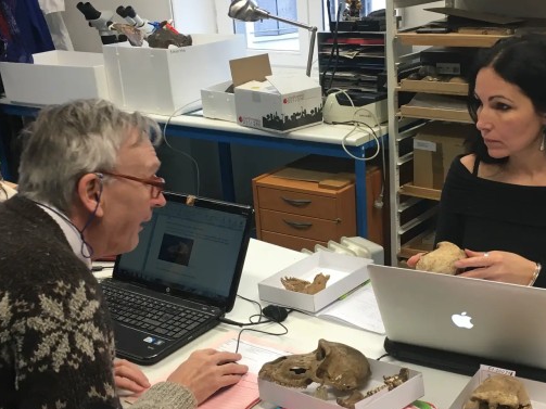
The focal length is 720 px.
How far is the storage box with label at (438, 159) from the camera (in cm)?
284.8
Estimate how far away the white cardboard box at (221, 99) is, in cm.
321.9
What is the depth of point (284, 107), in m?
2.967
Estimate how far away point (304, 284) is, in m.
1.674
